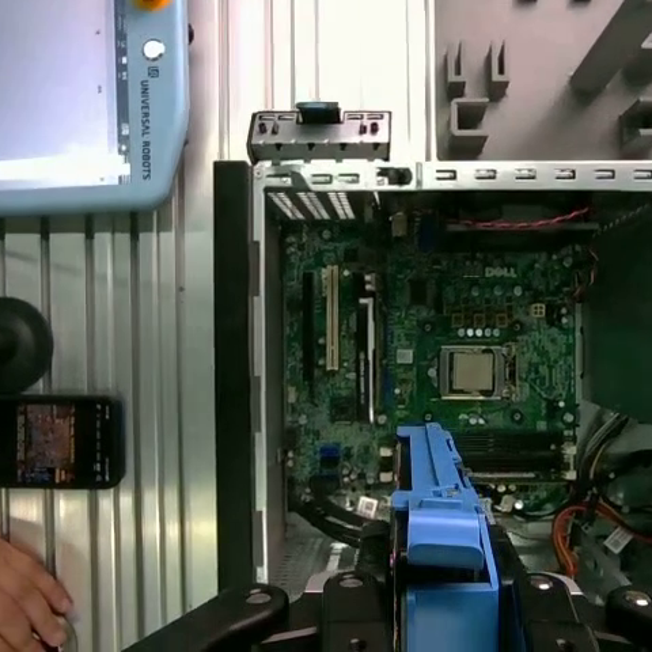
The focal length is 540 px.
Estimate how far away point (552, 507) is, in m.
0.451
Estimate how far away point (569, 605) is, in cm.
10.2
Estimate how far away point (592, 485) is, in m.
0.437
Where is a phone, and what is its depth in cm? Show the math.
Pixel: (30, 442)
Edges: (46, 395), (46, 486)
Size in the image = 486 - 395 = 91 px
True size: about 7.8 cm
Depth = focal length * true size / size in the image = 540 * 7.8 / 91 = 46.3 cm
